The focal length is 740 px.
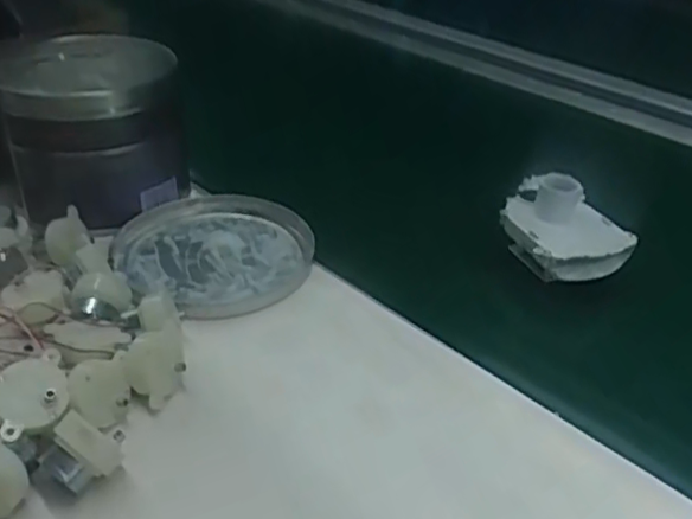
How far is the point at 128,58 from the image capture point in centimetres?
55.9

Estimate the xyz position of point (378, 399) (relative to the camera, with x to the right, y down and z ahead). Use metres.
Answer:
(0.017, 0.072, 0.381)

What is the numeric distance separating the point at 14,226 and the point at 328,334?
214 mm

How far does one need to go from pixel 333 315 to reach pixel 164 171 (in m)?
0.20

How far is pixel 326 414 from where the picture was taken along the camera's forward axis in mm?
377

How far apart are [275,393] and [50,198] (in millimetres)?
274

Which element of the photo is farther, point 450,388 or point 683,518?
point 450,388

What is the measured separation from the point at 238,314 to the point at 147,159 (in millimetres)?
150

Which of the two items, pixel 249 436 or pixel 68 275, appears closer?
pixel 249 436

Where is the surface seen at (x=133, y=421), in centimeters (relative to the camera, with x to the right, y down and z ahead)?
(-10.5, 8.0, 36.6)

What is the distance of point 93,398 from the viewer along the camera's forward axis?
1.161ft

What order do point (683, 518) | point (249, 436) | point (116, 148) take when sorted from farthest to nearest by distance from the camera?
1. point (116, 148)
2. point (249, 436)
3. point (683, 518)

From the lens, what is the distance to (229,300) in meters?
0.45

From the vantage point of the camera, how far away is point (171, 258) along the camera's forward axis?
502mm

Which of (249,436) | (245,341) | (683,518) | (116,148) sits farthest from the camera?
(116,148)

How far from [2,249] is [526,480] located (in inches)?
12.59

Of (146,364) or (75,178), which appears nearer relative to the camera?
(146,364)

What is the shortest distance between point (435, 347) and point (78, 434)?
0.626 ft

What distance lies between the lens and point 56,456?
31.5cm

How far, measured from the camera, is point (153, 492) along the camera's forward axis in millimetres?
336

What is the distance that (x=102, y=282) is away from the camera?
16.01 inches

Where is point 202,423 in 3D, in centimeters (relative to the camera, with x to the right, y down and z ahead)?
(-7.3, 8.3, 37.4)

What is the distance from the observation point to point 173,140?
0.51 m
